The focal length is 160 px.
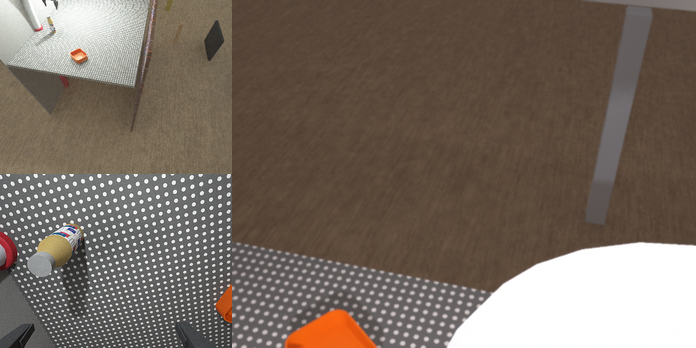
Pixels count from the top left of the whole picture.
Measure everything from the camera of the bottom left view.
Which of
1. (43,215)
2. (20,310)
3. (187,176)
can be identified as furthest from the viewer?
(20,310)

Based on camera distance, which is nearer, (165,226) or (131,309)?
(165,226)

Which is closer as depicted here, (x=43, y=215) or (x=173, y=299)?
(x=43, y=215)

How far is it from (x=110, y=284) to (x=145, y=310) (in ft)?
0.396

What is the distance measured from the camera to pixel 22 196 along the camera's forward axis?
30.8 cm

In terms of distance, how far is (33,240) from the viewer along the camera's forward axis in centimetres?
34.3

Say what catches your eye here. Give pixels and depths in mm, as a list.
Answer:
- bottle (56,250): 217 mm

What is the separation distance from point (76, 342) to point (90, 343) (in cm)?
4.0

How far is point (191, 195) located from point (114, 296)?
275 mm

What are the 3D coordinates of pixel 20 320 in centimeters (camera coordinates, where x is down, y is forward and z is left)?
(13.9, 37.7, 22.5)

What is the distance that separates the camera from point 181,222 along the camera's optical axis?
0.323 metres

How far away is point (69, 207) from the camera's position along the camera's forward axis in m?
0.315

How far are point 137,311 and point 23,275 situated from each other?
0.965 feet

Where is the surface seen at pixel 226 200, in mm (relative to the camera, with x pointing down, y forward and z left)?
(-115, 304, -211)

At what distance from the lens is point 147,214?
31.8 centimetres

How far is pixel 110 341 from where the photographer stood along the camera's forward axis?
1.521ft

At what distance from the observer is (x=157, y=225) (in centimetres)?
32.5

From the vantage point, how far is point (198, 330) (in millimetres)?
439
